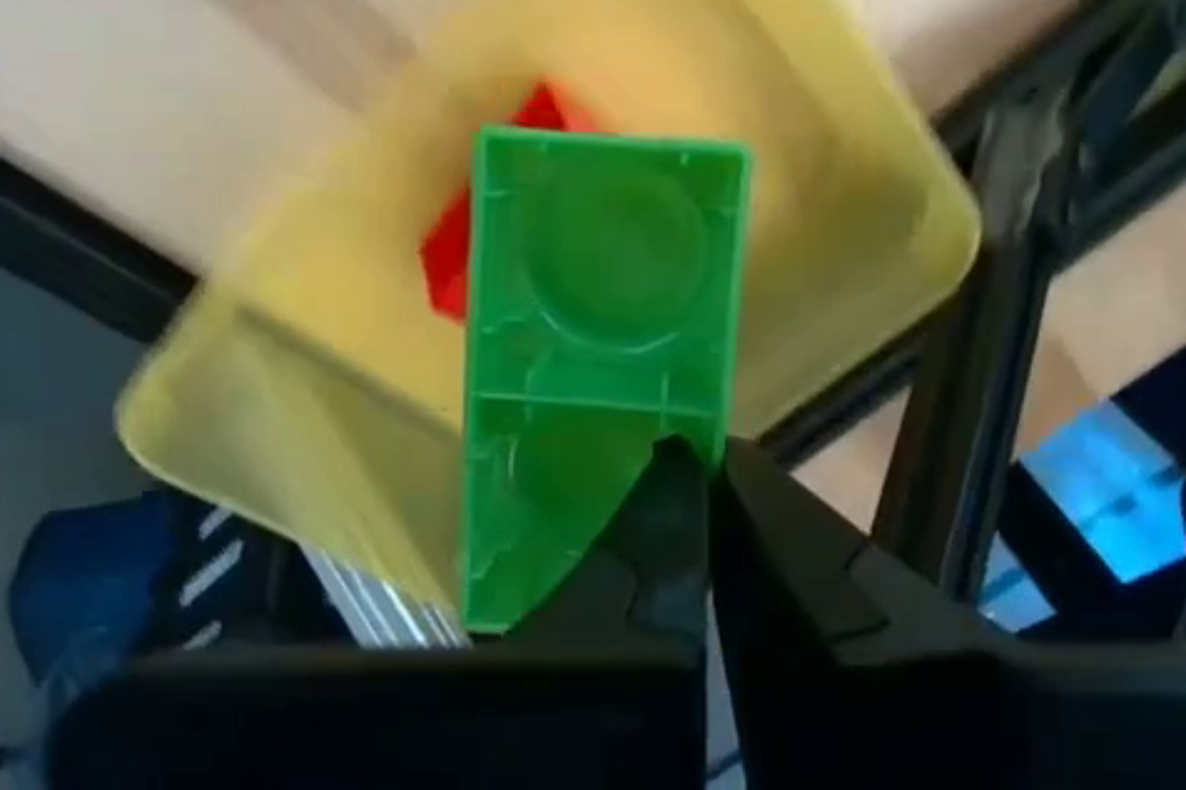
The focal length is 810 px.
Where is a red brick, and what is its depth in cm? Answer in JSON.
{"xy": [449, 262], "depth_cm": 22.2}
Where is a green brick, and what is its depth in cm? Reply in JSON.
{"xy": [591, 267], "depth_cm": 10.0}
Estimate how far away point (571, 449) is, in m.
0.102
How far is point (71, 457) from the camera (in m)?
1.161
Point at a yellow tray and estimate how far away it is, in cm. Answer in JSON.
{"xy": [840, 168], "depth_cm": 25.2}
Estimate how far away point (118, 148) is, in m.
0.209
